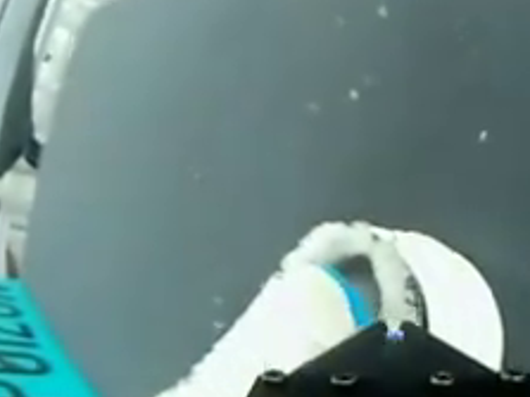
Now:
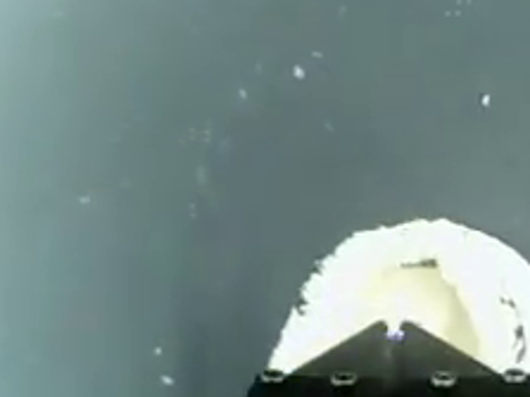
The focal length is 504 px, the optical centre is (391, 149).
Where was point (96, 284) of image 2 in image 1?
[191, 241]
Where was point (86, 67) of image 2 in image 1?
[216, 73]
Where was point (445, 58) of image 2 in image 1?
[459, 98]
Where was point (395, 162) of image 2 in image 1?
[405, 181]
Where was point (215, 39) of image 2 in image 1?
[304, 64]
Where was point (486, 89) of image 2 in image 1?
[484, 128]
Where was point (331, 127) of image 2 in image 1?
[367, 146]
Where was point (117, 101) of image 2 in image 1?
[232, 103]
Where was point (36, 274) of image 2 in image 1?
[152, 228]
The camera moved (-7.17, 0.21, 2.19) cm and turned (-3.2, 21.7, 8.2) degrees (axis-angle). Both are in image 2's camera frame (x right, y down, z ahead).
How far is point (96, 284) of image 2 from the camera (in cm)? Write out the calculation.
Match in image 1: (191, 241)
Lens distortion: too large to triangulate
Depth by eye ≈ 20.7 cm
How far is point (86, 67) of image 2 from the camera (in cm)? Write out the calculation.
Match in image 1: (216, 73)
Lens distortion: too large to triangulate
Depth by eye ≈ 22.6 cm
